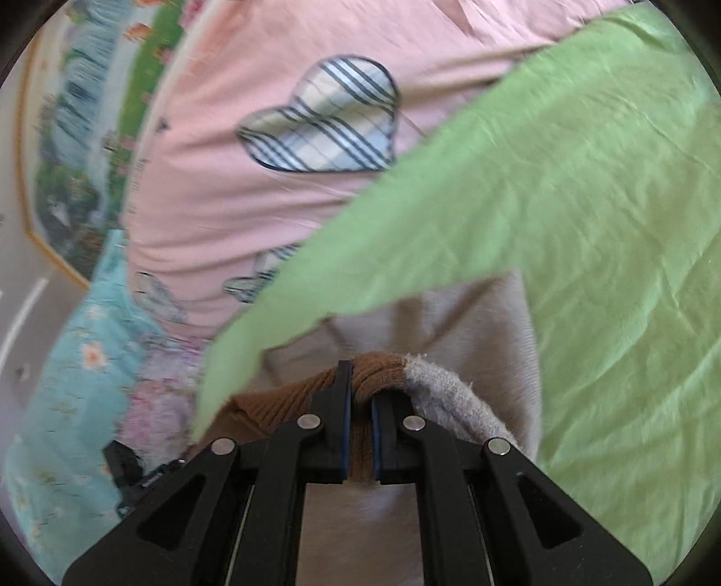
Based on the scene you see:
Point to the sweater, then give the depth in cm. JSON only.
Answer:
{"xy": [473, 325], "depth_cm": 15.5}

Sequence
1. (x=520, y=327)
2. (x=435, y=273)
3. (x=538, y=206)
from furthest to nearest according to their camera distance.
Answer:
(x=435, y=273), (x=538, y=206), (x=520, y=327)

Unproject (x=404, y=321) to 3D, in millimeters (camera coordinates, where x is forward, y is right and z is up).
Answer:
(216, 37, -19)

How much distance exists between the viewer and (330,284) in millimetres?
336

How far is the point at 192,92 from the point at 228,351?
0.48 m

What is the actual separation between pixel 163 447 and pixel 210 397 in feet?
0.80

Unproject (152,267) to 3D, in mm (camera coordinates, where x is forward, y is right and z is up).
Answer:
(474, -439, 64)

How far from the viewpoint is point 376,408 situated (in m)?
0.09

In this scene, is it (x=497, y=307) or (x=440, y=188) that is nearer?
(x=497, y=307)

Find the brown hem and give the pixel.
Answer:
(374,365)

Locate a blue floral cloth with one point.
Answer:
(81, 361)

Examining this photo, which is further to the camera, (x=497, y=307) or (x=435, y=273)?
(x=435, y=273)

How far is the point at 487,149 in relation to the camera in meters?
0.21

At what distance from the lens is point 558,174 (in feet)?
0.48

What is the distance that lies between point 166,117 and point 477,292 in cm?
49.6

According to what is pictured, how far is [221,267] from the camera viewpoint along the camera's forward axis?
0.46 m

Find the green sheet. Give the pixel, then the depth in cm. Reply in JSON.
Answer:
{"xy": [586, 203], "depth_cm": 12.6}

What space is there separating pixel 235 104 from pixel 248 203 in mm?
149

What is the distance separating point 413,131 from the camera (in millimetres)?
285

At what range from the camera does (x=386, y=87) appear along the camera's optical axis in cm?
23.4

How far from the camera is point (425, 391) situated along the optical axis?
0.302 feet
